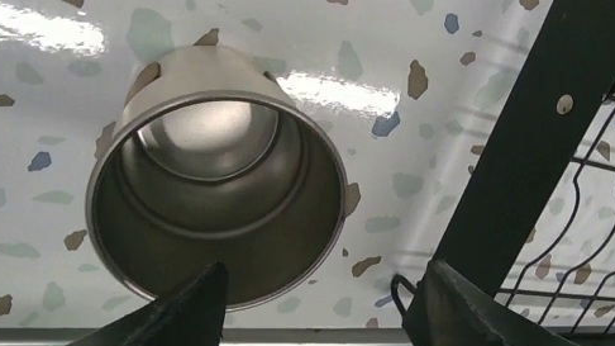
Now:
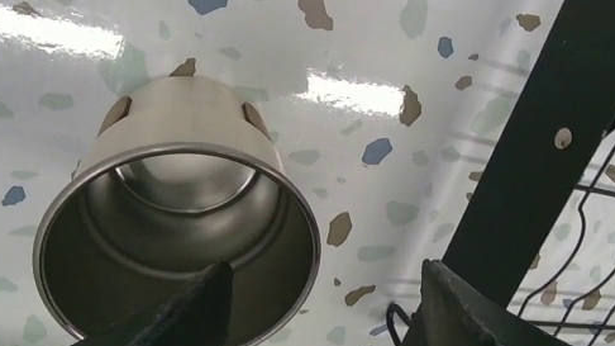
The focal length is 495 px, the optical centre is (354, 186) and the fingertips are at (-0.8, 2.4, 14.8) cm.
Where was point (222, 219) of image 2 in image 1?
[241, 186]
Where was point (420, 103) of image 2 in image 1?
[427, 77]
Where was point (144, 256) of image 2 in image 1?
[172, 217]
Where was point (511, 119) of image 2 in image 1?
[513, 93]
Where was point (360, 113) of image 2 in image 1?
[370, 87]
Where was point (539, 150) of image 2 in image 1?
[541, 118]
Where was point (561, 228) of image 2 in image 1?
[555, 202]
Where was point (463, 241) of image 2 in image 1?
[465, 214]
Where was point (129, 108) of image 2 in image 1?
[160, 71]
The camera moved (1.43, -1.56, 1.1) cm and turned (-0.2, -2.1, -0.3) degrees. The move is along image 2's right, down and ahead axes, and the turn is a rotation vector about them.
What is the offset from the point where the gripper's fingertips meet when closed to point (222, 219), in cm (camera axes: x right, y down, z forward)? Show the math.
In image 1: (241, 186)
Lens distortion: small
Without the rotation = (241, 186) rotated by (0.2, 2.1, 0.3) degrees = (260, 184)
Shift in x = 260 - 222 = 38 px
Pixels from centre = 260 - 354 = -94 px
Depth = (focal length * move right - pixels from centre * move ahead) / shift = (495 * 1.43 - (-94) * 1.1) / 38 = (707.85 - (-103.4)) / 38 = 811.25 / 38 = 21.3 cm
Right of the camera = (x - centre x) * depth / focal length = (222 - 354) * 21.3 / 495 = -5.7 cm
Down from the camera = (y - centre y) * depth / focal length = (219 - 186) * 21.3 / 495 = 1.4 cm
Offset = (right, down, depth) - fingertips = (-5.7, 1.4, 21.3) - (-0.8, 2.4, 14.8) = (-4.9, -1.0, 6.5) cm
Between the fingers? no
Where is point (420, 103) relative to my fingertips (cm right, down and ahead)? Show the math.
In image 1: (427, 77)
Lens distortion: small
Without the rotation = (427, 77) rotated by (0.2, 2.1, 0.3) degrees = (446, 75)
Shift in y = 75 - 103 = -28 px
Pixels from centre = 75 - 186 = -111 px
Depth = (focal length * move down - pixels from centre * move ahead) / shift = (495 * (-1.56) - (-111) * 1.1) / (-28) = (-772.2 - (-122.1)) / (-28) = -650.1 / (-28) = 23.2 cm
Right of the camera = (x - centre x) * depth / focal length = (420 - 354) * 23.2 / 495 = 3.1 cm
Down from the camera = (y - centre y) * depth / focal length = (103 - 186) * 23.2 / 495 = -3.9 cm
Offset = (right, down, depth) - fingertips = (3.1, -3.9, 23.2) - (-0.8, 2.4, 14.8) = (3.9, -6.3, 8.4) cm
Between the fingers? no
